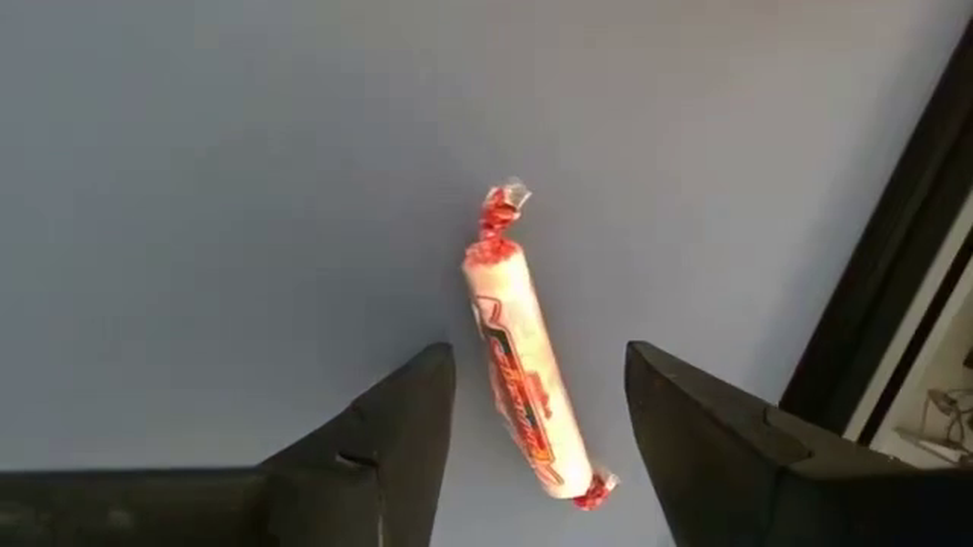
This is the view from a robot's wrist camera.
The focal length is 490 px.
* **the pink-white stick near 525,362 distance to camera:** 96 millimeters
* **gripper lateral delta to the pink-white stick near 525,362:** left 4 millimeters
